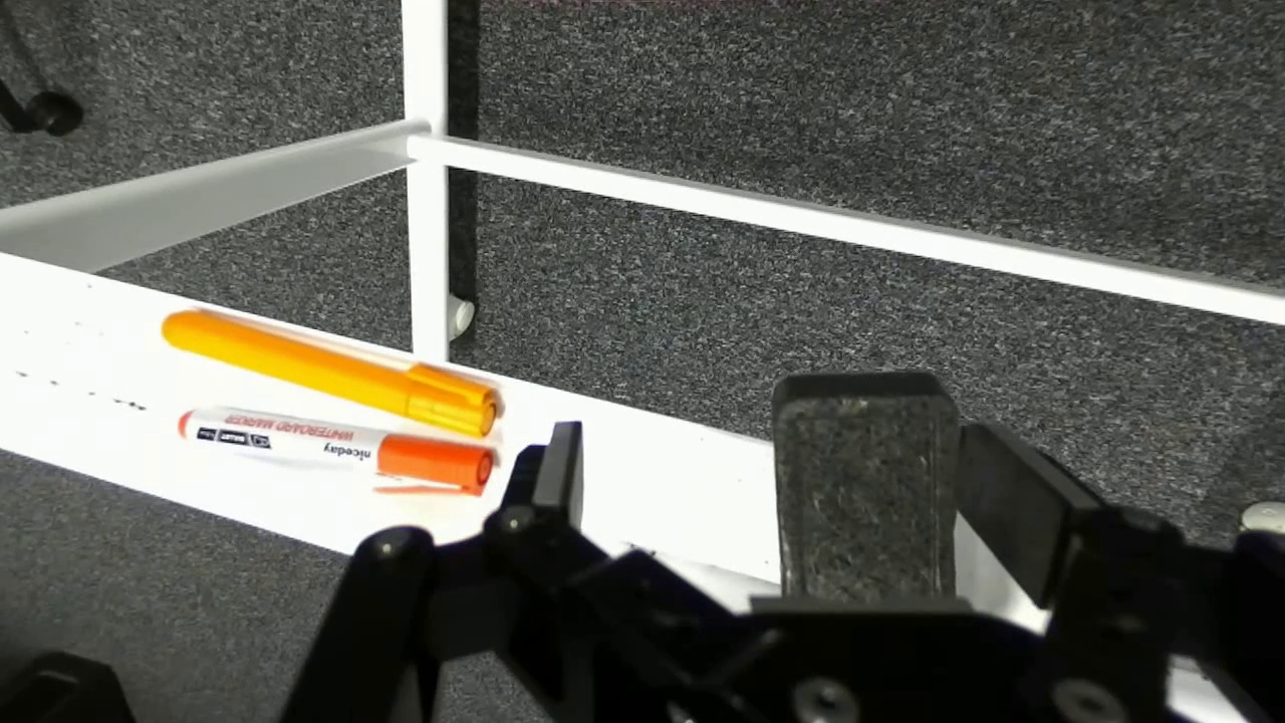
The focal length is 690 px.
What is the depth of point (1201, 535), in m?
1.021
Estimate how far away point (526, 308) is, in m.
1.140
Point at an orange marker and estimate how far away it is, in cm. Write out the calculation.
Position in the image: (417, 393)
Opposite edges: (168, 317), (495, 415)
Span in pixels = √((495 − 168)² + (415 − 317)²) = 341 px
Physical span ≈ 13.8 cm
Distance = focal length × physical span / span in pixels = 690 × 13.8 / 341 = 27.9 cm
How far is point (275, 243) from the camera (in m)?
1.220
